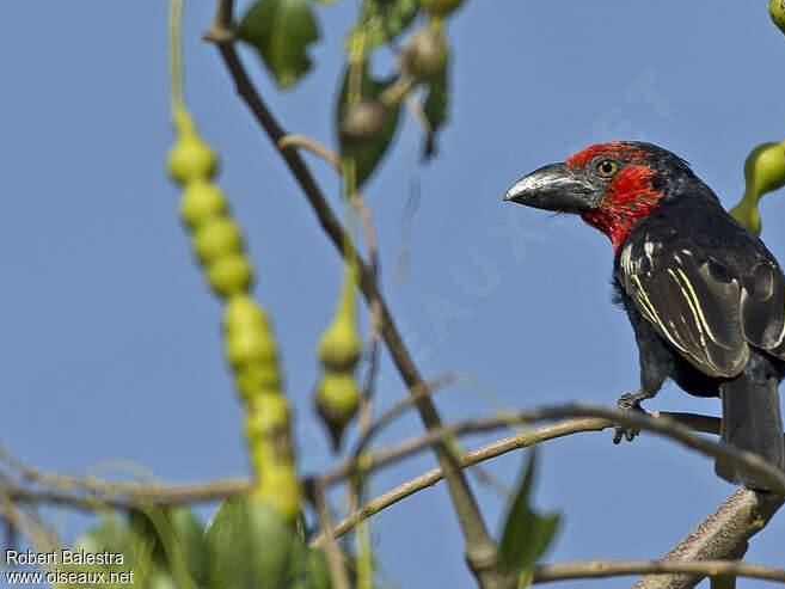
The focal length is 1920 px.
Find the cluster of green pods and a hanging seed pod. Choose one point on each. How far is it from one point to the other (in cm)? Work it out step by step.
Cluster of green pods: at (238, 317), depth ≈ 65.9 cm
Hanging seed pod: at (339, 364), depth ≈ 66.0 cm
Offset across the image ≈ 3.8 cm
Depth offset = 66.0 − 65.9 = 0.1 cm
Straight-line distance = √(offset across the image² + depth offset²) = √(3.8² + 0.1²) = 3.8 cm
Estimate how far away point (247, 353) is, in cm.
65.4
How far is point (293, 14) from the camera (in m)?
0.728
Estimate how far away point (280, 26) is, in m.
0.726
